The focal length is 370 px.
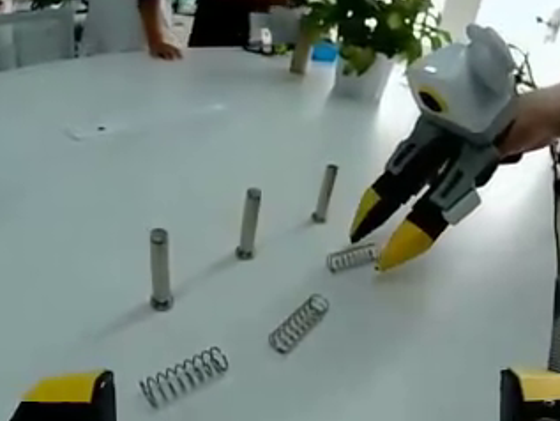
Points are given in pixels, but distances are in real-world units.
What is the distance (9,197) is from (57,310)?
0.173 meters

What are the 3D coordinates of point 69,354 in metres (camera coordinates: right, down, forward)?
(-0.127, 0.086, 0.187)

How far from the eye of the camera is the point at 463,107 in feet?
0.748

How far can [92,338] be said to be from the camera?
0.202m

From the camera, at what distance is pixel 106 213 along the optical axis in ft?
1.035

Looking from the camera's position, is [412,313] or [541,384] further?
[412,313]

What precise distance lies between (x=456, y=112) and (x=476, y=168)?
0.047 metres

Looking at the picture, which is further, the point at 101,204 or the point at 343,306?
the point at 101,204

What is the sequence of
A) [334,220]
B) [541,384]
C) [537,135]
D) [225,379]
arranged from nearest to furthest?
1. [541,384]
2. [225,379]
3. [537,135]
4. [334,220]

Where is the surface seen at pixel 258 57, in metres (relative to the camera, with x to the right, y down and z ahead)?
(-0.076, -0.528, 1.217)

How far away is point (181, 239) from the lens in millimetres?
305

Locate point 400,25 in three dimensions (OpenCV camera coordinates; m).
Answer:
(0.260, -0.406, 0.718)

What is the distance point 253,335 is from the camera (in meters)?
0.233

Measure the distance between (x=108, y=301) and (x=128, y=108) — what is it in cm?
43.2

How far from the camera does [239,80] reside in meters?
0.863

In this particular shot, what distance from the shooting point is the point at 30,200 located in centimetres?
30.5

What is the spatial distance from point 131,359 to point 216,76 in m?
0.782

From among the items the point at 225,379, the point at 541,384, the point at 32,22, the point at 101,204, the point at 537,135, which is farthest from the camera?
the point at 32,22

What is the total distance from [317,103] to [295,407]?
685 millimetres

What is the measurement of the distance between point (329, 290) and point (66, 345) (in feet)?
0.637

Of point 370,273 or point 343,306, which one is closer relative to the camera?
point 343,306

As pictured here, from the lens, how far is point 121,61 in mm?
912

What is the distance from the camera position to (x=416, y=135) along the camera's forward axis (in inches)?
11.81
